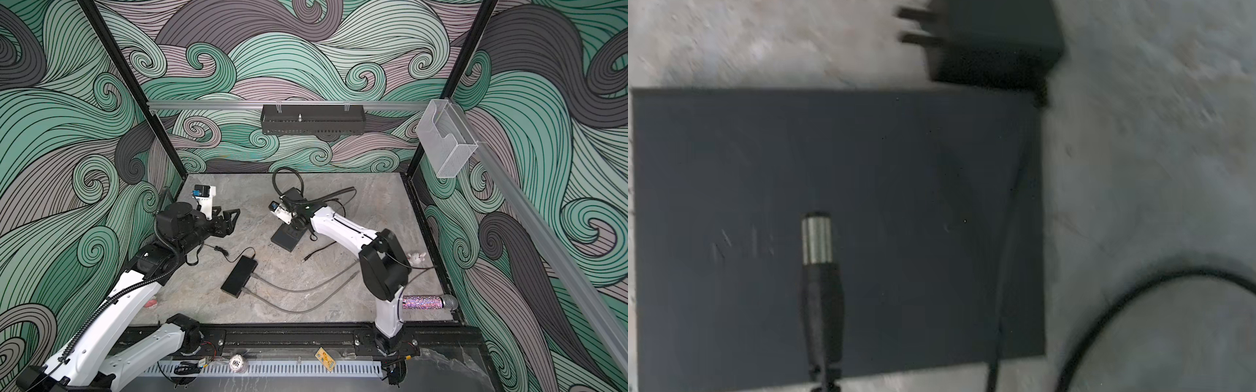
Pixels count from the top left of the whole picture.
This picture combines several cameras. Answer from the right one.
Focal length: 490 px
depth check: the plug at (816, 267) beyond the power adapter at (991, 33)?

No

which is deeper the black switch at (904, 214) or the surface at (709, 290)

The black switch at (904, 214)

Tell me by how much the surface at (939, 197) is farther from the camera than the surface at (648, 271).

Approx. 1.8 inches

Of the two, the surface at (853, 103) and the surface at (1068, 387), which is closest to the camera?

The surface at (853, 103)

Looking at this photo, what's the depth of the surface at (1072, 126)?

Approx. 10.0 inches

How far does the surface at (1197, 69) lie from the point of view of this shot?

Approx. 11.2 inches

